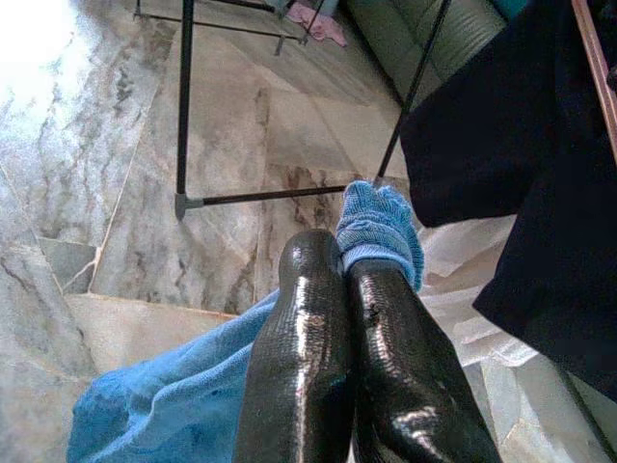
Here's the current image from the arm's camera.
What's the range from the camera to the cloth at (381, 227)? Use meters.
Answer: 0.093 meters
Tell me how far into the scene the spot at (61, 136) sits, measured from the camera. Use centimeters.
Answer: 82.7 centimeters
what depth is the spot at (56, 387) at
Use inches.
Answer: 23.9 inches
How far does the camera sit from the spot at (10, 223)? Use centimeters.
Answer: 70.0 centimeters
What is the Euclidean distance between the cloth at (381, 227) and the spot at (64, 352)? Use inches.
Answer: 28.3 inches
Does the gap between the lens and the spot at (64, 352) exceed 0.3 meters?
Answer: yes
